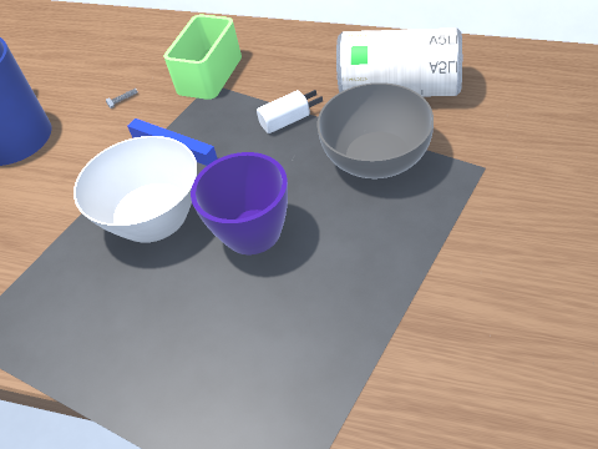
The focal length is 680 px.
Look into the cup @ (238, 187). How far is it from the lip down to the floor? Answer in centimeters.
5.5
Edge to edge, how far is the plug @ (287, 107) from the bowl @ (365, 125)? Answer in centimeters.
4.1
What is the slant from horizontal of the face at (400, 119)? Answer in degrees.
51
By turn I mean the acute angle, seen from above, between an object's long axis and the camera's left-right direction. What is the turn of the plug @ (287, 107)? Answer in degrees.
29
